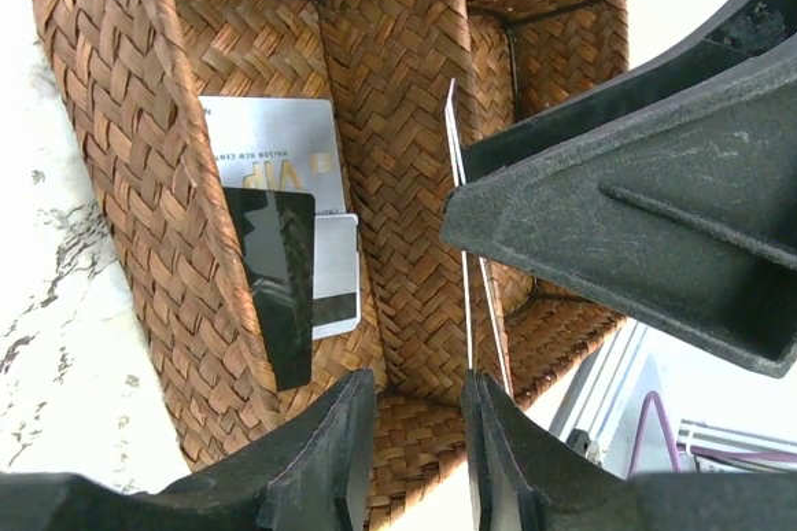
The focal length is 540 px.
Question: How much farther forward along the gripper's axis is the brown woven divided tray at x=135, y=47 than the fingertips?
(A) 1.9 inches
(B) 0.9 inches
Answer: (A)

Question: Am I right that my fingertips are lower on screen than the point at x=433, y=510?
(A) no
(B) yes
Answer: (A)

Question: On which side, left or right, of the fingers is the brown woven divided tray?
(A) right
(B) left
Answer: (B)

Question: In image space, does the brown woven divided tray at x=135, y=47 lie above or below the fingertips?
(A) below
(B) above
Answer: (B)

